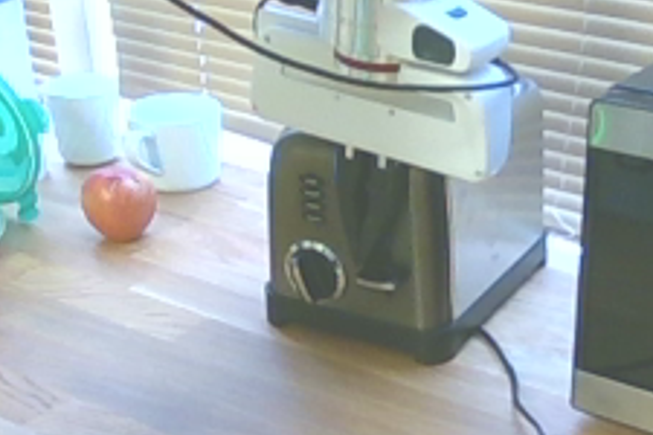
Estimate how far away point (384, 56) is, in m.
0.760
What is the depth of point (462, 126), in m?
0.764
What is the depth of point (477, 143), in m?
0.764
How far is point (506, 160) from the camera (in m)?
0.777
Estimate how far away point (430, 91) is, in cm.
76.7
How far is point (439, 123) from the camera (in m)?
0.772
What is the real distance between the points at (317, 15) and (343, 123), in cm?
7.6
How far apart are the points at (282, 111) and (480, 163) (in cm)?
16.3
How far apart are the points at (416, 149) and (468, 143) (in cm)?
4.2
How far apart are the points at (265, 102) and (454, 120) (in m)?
0.157
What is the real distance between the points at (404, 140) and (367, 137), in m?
0.031
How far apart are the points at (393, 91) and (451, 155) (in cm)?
6.0
